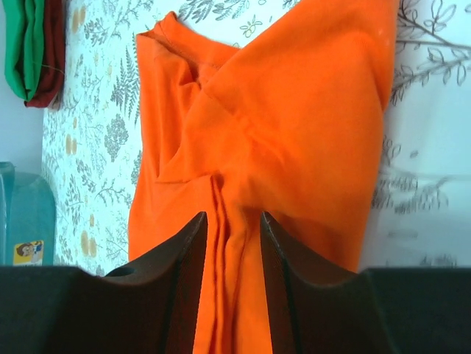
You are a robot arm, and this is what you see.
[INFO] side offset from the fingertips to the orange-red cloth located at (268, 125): 1.9 cm to the right
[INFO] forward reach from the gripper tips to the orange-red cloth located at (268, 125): 4.3 cm
